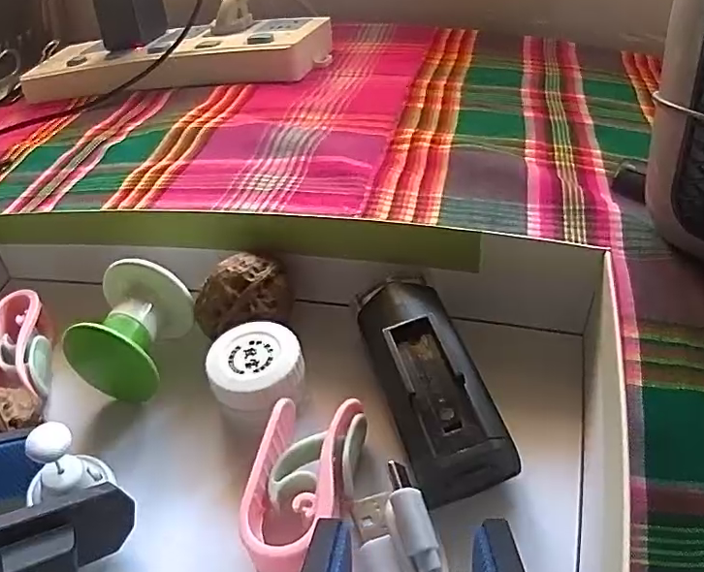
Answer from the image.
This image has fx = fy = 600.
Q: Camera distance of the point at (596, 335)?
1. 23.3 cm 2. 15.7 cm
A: 2
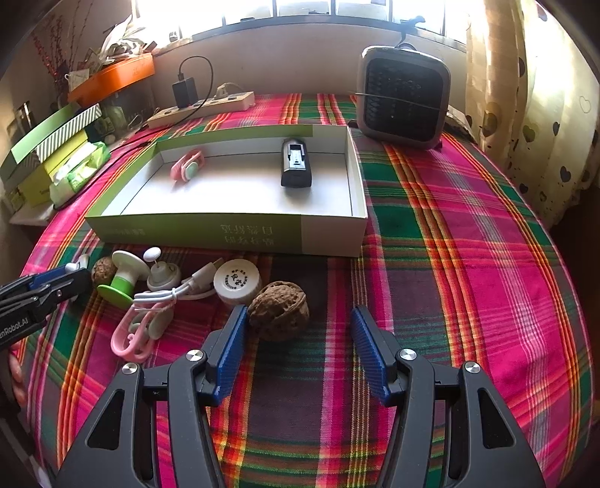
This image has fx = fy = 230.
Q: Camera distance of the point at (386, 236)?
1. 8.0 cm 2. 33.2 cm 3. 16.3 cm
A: 3
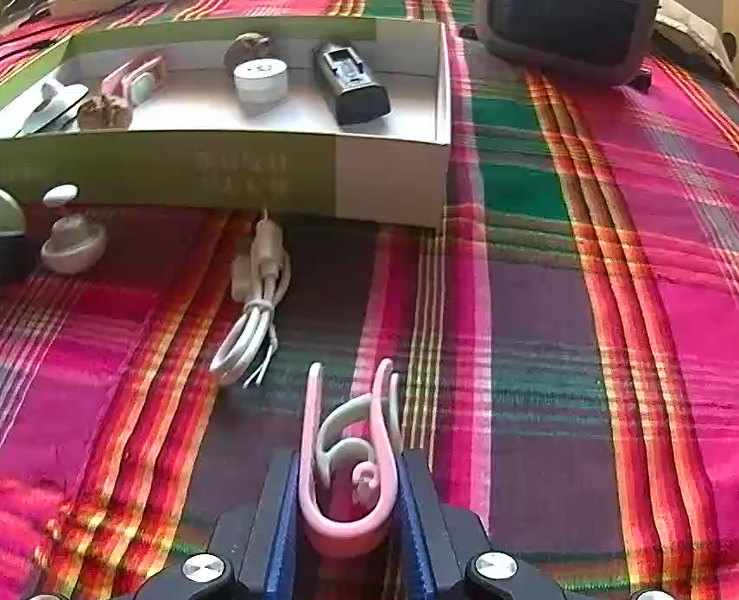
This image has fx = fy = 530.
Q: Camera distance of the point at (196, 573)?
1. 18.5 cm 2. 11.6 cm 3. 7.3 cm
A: 3
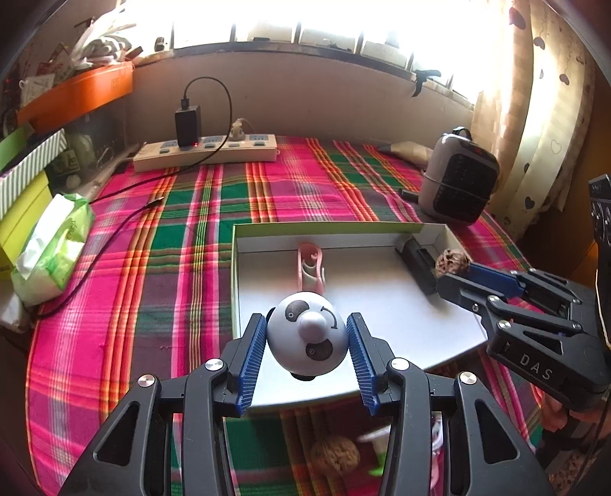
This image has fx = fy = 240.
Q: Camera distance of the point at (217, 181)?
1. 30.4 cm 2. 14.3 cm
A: 1
